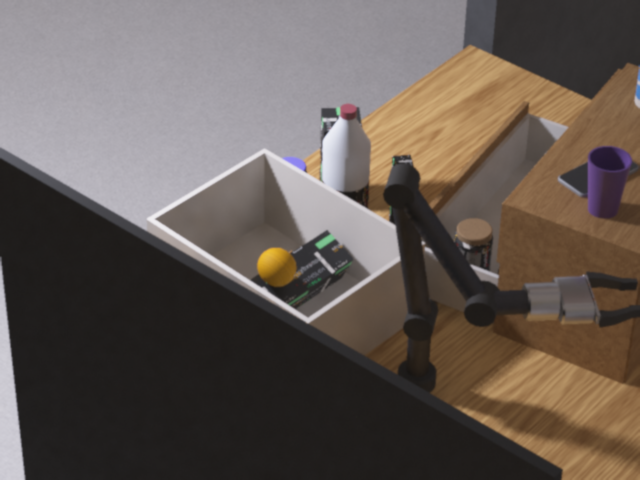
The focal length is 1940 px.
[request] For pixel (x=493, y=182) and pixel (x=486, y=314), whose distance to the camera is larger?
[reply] pixel (x=493, y=182)
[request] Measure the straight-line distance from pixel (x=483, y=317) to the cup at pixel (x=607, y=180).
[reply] 0.33m
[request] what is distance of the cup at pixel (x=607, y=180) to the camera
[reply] 3.23m
